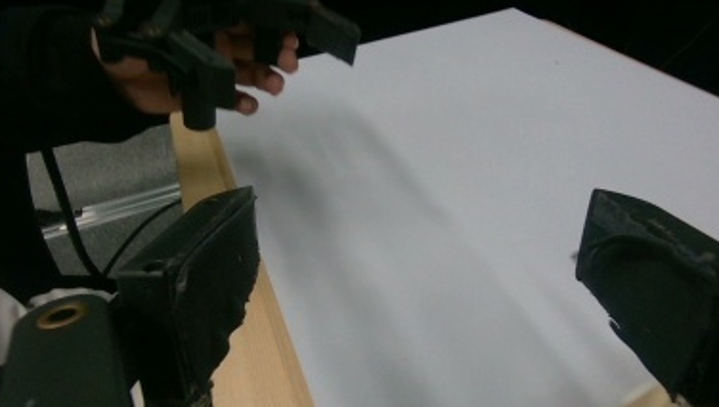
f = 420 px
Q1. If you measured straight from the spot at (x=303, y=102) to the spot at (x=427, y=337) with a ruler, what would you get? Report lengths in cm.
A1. 32.5 centimetres.

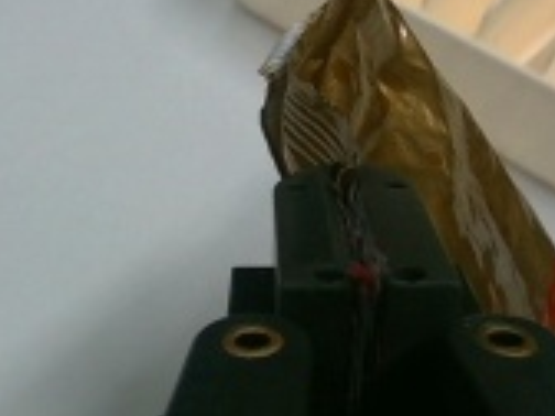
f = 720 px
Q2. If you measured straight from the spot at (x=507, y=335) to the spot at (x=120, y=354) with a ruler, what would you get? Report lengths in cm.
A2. 17.1 centimetres.

